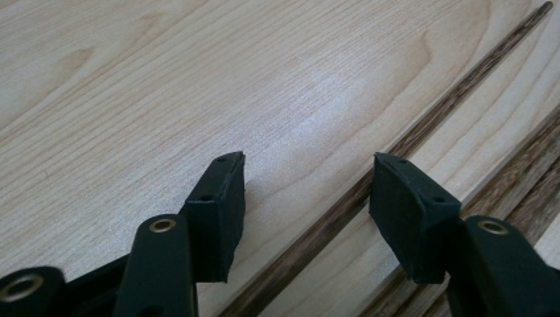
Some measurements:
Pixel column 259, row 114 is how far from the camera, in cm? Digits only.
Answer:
12.4
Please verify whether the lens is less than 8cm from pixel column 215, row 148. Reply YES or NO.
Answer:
NO
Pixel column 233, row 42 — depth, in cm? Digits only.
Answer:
13.8
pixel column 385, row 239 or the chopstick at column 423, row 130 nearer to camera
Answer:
pixel column 385, row 239
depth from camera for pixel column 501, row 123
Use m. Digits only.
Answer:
0.124
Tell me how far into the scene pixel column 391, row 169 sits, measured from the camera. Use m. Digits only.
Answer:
0.083
